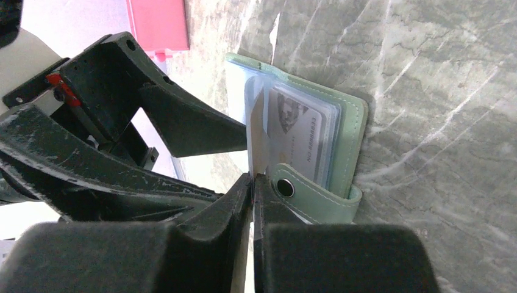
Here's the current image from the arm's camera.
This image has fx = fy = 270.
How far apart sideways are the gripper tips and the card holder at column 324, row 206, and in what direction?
Right 0.037m.
